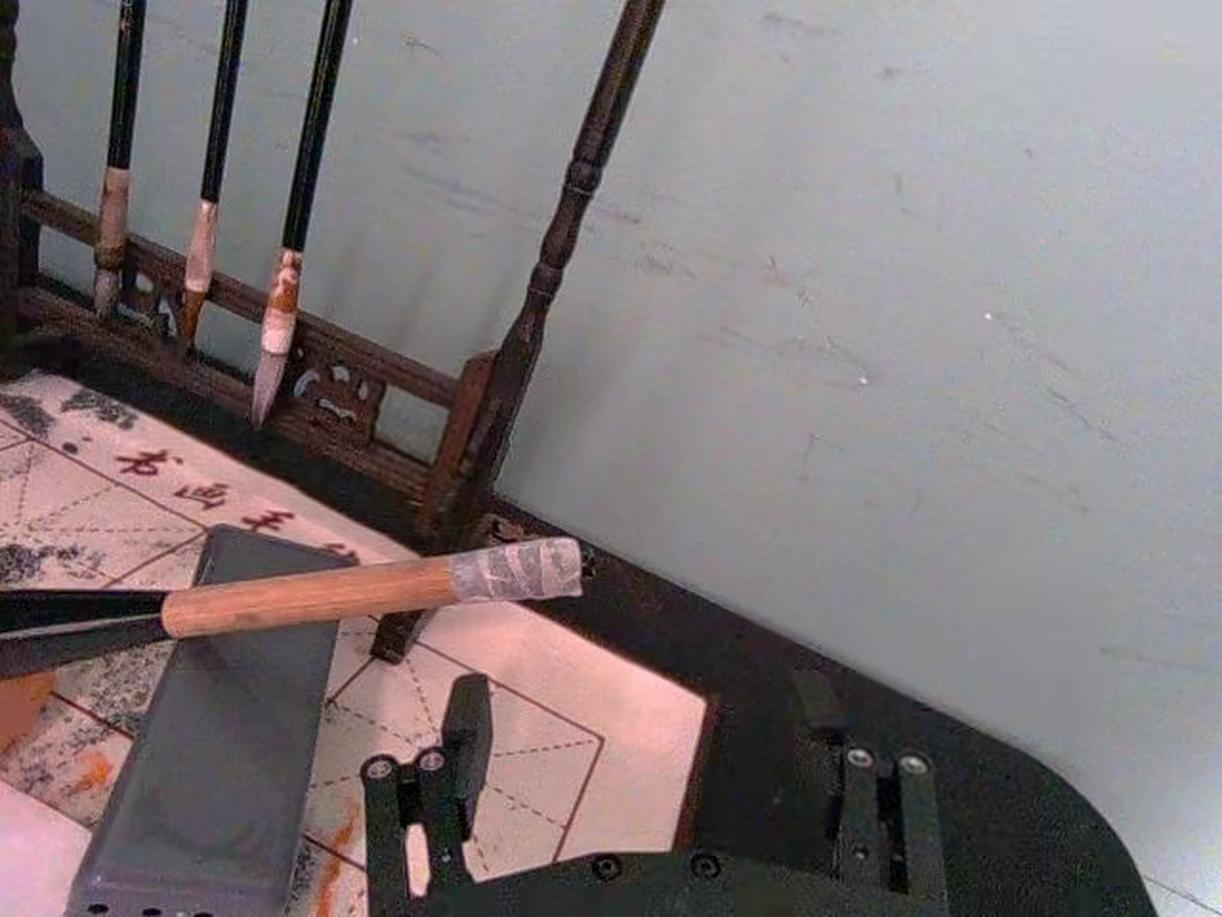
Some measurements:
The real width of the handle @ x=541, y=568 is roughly 0.5 inches.
